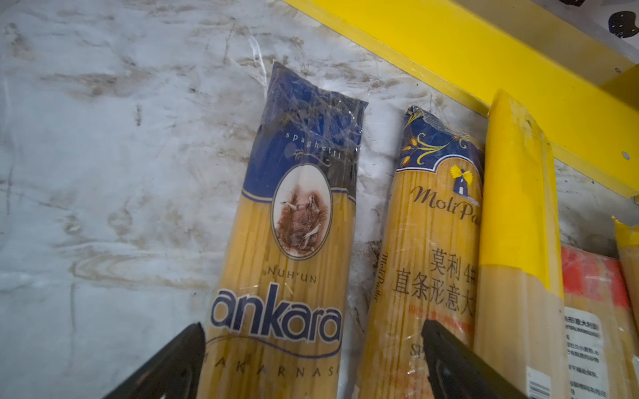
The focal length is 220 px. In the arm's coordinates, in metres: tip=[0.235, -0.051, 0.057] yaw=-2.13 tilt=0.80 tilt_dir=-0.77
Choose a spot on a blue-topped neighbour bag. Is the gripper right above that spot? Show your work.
Blue-topped neighbour bag: pixel (432, 258)
Where the gripper would land: (301, 327)
Offset right in the image ≈ 0.084 m
Offset up in the image ≈ 0.035 m
Image right, in the arm's axes = (cos(yaw), sin(yaw)) = (cos(-2.13), sin(-2.13)) = (-0.531, -0.848)
Image up, in the arm's axes = (-sin(yaw), cos(yaw)) = (0.848, -0.531)
Move = offset right × image right + offset up × image up = 0.084 × (-0.531, -0.848) + 0.035 × (0.848, -0.531) = (-0.015, -0.090) m
Goal = tip + move = (0.235, -0.051) + (-0.015, -0.090) = (0.220, -0.141) m
Length of the move = √((-0.015)² + (-0.090)²) = 0.091 m
Lined up (within 0.02 m)? 0.091 ≥ 0.02, so no
